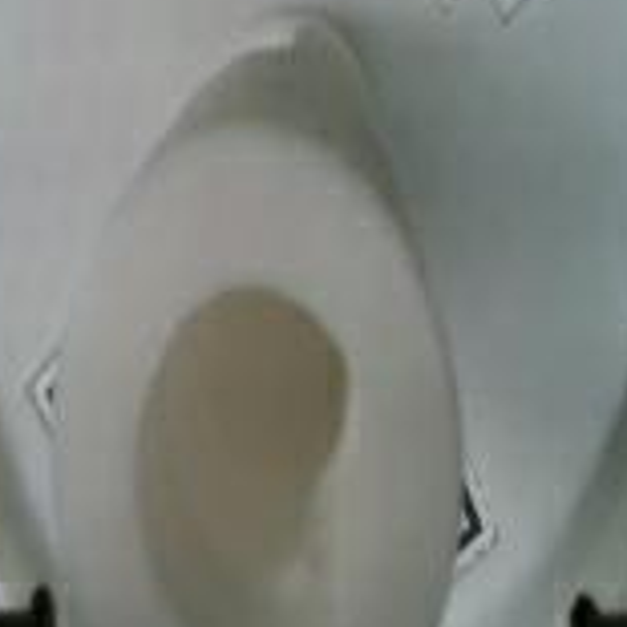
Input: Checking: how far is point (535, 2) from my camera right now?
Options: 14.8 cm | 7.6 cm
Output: 14.8 cm
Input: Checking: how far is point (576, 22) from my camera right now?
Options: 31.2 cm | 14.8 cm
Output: 14.8 cm
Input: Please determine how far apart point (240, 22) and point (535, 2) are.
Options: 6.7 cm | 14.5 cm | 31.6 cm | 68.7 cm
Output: 6.7 cm
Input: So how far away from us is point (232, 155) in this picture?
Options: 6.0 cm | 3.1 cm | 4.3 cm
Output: 6.0 cm
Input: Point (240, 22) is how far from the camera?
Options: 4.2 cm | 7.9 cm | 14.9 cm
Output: 14.9 cm
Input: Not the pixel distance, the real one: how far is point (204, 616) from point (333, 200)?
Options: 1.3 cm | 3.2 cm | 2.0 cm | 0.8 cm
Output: 3.2 cm
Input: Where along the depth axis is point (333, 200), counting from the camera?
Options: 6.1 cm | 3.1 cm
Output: 6.1 cm
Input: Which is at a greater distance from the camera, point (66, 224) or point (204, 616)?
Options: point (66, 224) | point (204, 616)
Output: point (66, 224)
